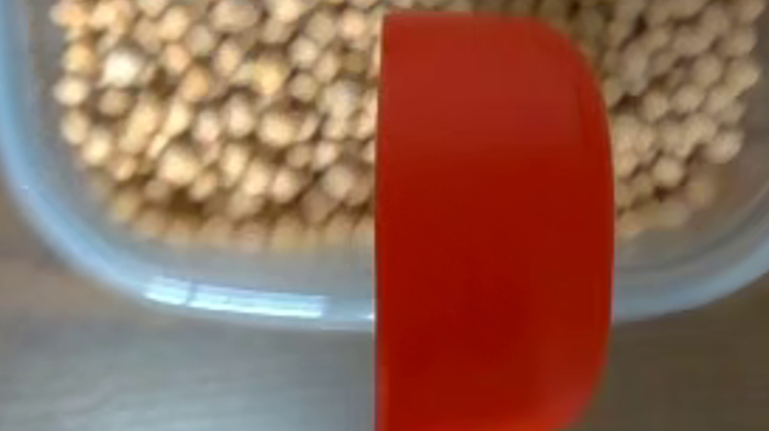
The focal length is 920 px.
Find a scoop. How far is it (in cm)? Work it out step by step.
Location: (491, 122)
Opposite edges: (377, 333), (606, 335)
Size in pixels = √((606 − 377)² + (335 − 333)²) = 229 px
True size ≈ 2.7 cm
Distance from the camera = focal length × true size / size in pixels = 920 × 2.7 / 229 = 10.8 cm
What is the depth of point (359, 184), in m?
0.189
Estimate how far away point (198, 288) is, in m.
0.173
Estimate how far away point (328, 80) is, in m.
0.186
